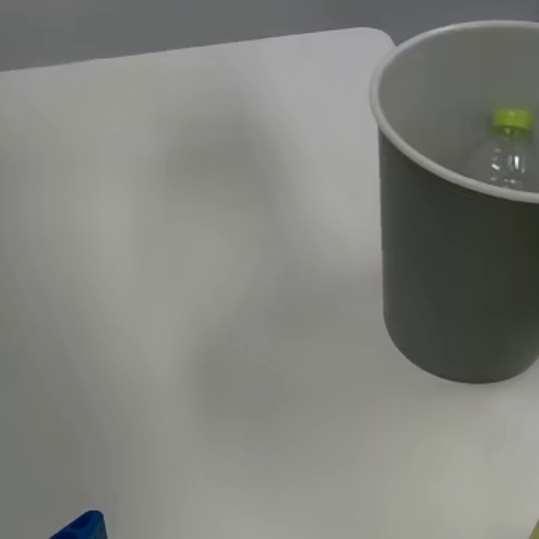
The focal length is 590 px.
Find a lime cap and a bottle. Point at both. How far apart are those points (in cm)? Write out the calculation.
Lime cap: at (500, 117), depth ≈ 48.2 cm
Bottle: at (511, 155), depth ≈ 51.6 cm
Gap across the image ≈ 2.7 cm
Depth gap = 51.6 − 48.2 = 3.4 cm
Distance = √(gap across the image² + depth gap²) = √(2.7² + 3.4²) = 4.3 cm
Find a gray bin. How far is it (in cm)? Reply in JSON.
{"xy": [461, 278], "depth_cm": 40.6}
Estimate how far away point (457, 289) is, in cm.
41.8
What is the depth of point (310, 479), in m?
0.475
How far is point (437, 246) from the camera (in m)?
0.394
